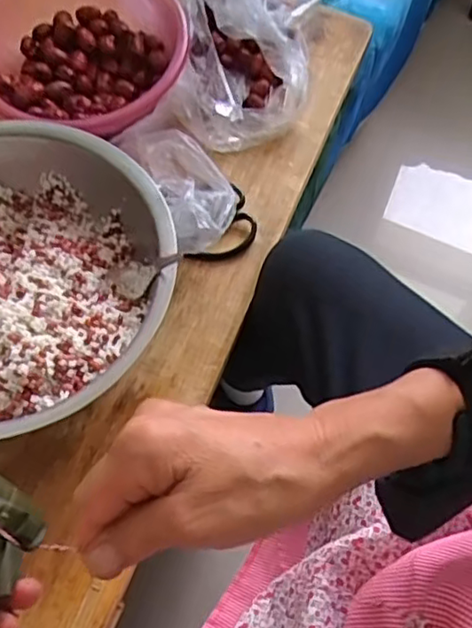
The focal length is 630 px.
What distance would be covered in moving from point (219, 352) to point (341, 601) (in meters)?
0.267

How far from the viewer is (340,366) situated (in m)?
0.530

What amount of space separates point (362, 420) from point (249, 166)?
0.487 metres

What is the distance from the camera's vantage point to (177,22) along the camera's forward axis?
0.716 metres

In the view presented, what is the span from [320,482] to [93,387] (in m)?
0.307

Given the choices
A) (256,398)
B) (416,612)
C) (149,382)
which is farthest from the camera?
(256,398)

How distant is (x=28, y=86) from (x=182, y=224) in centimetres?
25.0

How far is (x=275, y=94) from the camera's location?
74.1 cm

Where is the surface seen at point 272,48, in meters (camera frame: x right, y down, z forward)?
(0.041, -0.291, 0.720)

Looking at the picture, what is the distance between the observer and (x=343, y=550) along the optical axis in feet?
1.365

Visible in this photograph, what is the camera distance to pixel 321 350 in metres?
0.535

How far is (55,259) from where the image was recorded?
0.604m

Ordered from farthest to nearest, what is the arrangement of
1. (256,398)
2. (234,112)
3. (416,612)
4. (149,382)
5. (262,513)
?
(256,398)
(234,112)
(149,382)
(416,612)
(262,513)

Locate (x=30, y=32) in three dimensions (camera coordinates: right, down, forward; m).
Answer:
(-0.238, -0.325, 0.761)

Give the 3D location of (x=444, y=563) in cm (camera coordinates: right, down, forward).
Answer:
(11.8, 14.2, 34.3)

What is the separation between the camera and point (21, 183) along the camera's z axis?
2.173ft

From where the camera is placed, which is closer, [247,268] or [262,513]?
[262,513]

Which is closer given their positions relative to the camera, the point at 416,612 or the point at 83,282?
the point at 416,612

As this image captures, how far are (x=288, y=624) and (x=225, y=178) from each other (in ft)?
1.435

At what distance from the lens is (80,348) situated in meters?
0.541

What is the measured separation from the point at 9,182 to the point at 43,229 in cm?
7.4

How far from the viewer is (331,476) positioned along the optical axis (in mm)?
257

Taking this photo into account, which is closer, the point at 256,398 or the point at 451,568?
the point at 451,568
